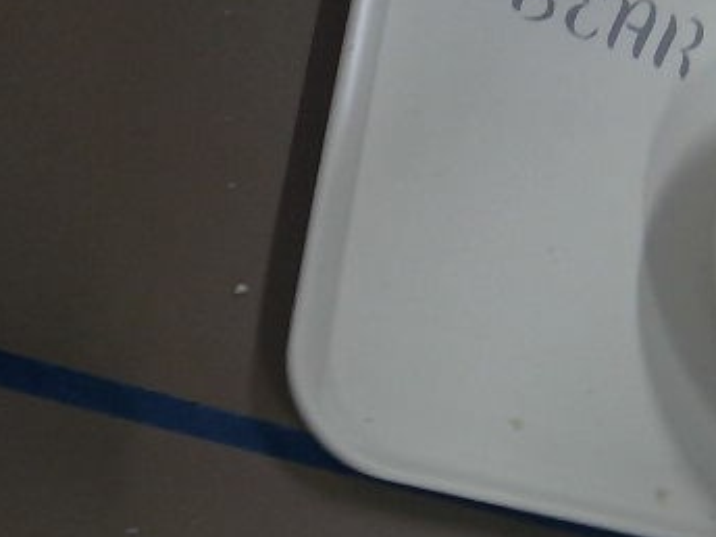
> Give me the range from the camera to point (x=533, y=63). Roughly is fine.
approximately 35 centimetres
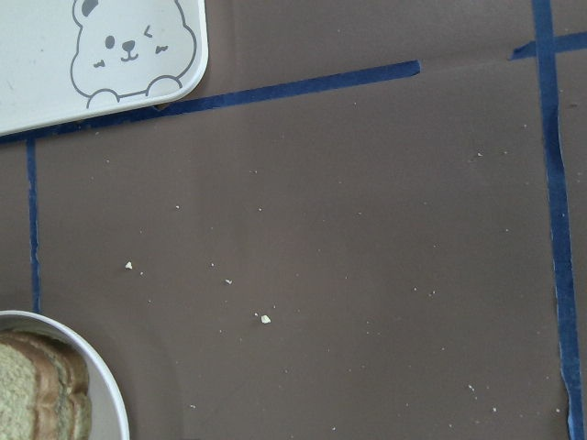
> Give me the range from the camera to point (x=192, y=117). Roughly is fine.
approximately 32 centimetres
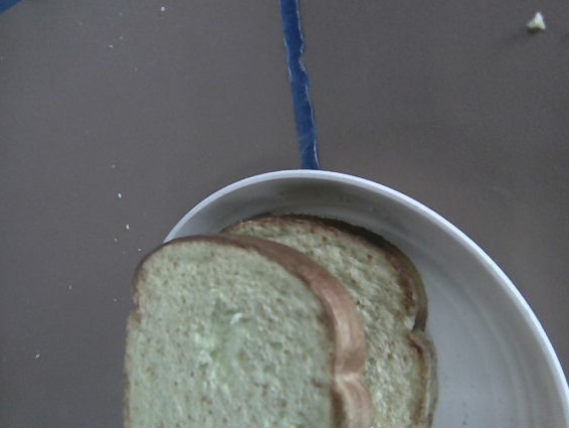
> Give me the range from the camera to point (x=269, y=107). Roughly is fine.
approximately 22 centimetres
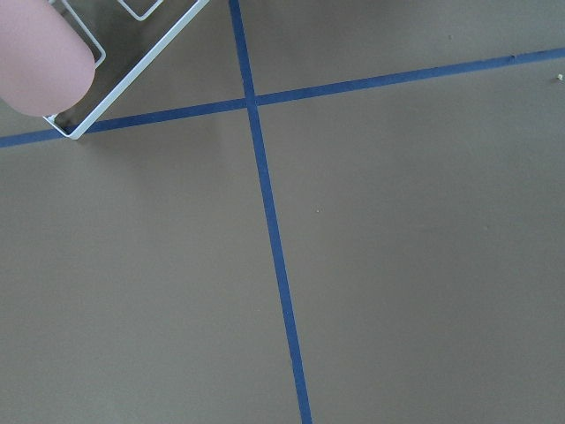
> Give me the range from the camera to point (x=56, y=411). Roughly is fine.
approximately 39 centimetres
